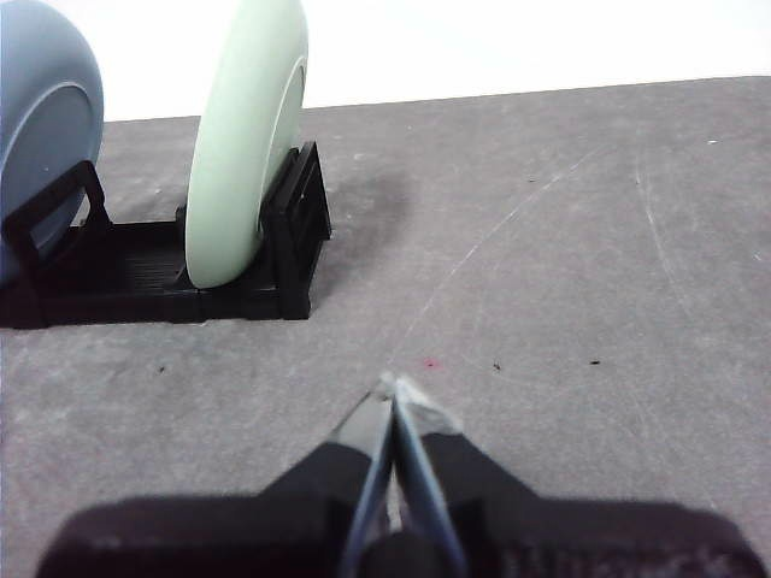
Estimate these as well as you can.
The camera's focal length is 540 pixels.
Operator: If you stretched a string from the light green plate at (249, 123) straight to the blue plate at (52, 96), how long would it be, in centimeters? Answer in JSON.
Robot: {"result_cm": 15.6}
